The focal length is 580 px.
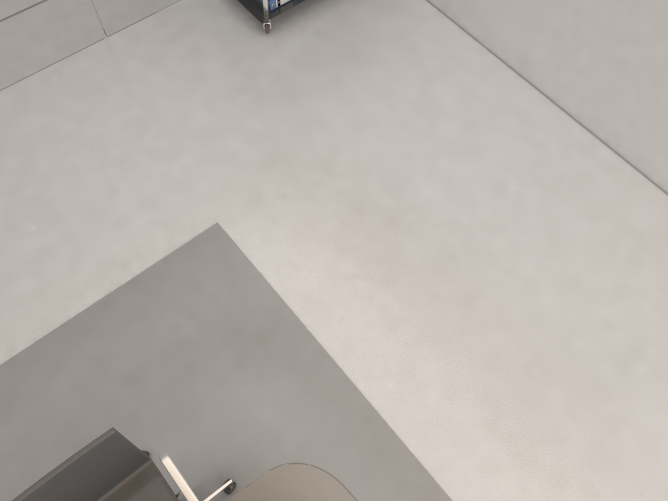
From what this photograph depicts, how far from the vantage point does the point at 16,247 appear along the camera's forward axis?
301 centimetres

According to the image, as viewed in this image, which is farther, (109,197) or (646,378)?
(109,197)

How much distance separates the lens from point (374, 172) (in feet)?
10.8

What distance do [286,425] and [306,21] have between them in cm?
259

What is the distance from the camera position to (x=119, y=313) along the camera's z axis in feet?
9.38

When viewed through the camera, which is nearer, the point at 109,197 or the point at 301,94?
the point at 109,197

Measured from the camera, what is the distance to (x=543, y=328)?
2.91 meters

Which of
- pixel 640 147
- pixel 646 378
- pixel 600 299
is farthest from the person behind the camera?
pixel 640 147

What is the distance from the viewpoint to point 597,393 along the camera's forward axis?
277cm

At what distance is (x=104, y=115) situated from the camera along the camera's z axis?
3.41 meters

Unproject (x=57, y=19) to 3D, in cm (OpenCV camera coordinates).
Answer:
(-161, -135, 337)

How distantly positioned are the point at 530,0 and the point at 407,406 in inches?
92.7

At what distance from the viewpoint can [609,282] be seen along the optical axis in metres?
3.04

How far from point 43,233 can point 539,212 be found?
8.79 ft

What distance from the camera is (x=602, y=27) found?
9.92 ft

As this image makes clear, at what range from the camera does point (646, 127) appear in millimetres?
3166

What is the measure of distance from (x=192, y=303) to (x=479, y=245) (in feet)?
5.03

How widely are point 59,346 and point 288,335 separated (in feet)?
3.59

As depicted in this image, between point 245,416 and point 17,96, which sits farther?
point 17,96

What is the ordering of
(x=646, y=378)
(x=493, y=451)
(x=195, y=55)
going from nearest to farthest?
(x=493, y=451)
(x=646, y=378)
(x=195, y=55)

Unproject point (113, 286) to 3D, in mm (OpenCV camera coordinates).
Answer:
(-1118, 180, 2928)

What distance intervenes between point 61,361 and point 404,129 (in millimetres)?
2230

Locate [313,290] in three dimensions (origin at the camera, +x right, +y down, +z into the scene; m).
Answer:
(-0.11, 0.21, 2.96)
